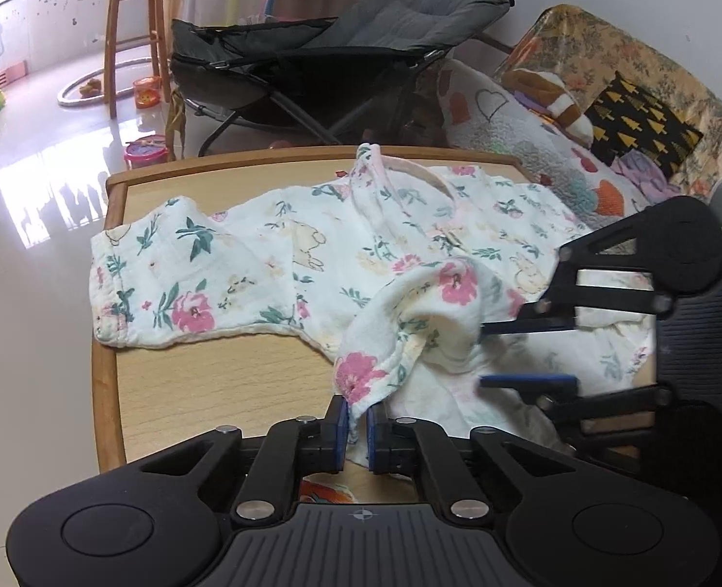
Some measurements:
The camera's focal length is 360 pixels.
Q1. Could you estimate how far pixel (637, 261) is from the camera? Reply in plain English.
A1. The estimated depth of pixel (637, 261) from the camera is 0.123 metres.

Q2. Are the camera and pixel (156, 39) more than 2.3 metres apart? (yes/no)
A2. No

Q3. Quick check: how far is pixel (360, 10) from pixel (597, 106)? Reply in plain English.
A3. The straight-line distance between pixel (360, 10) and pixel (597, 106) is 0.854 metres.

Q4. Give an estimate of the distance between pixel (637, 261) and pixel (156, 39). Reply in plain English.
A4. Straight-line distance, pixel (637, 261) to pixel (156, 39): 1.868 metres.

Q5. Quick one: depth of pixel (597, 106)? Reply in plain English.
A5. The distance from the camera to pixel (597, 106) comes out to 0.950 metres.

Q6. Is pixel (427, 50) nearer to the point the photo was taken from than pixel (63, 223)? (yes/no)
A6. Yes

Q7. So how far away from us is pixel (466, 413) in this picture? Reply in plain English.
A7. In this image, the depth of pixel (466, 413) is roughly 0.189 metres.

